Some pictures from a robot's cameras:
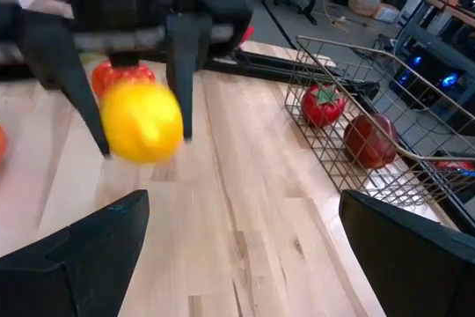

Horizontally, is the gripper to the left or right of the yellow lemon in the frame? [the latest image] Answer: right
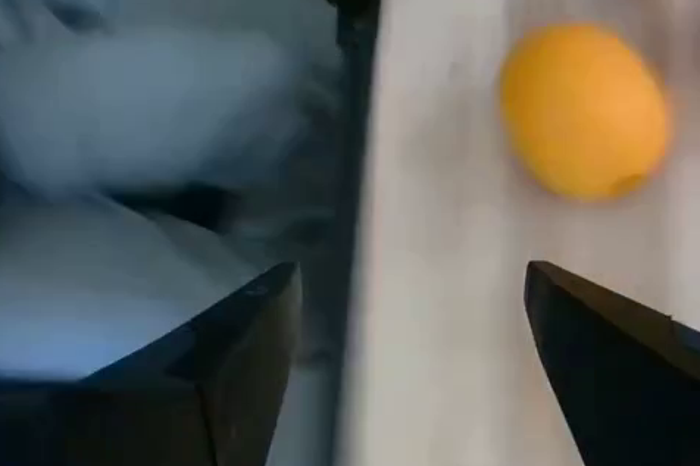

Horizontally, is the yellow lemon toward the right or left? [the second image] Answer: right
